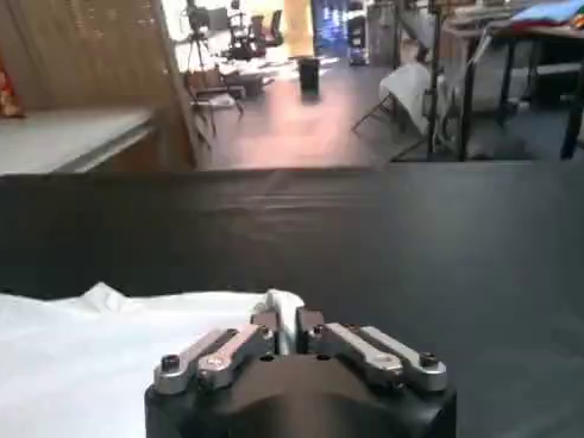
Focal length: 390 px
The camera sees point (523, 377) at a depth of 0.22 m.
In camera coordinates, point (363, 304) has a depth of 0.29 m.
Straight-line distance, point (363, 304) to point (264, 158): 2.92 m.
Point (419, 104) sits 3.24 m from the camera.
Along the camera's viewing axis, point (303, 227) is 0.40 m out.
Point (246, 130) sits 3.90 m from the camera.
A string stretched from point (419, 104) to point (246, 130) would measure 1.63 m.
